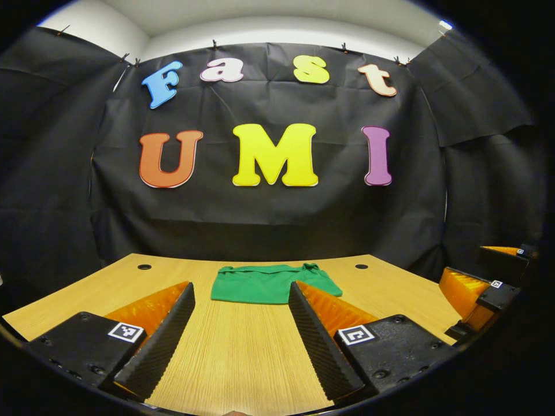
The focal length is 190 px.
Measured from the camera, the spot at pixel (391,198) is 0.81 meters away.
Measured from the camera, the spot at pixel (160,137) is 0.68 meters away.
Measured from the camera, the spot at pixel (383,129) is 0.80 meters away.
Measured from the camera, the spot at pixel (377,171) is 0.78 meters away.
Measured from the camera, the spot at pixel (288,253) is 0.75 meters away.
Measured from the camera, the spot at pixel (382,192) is 0.82 meters away.
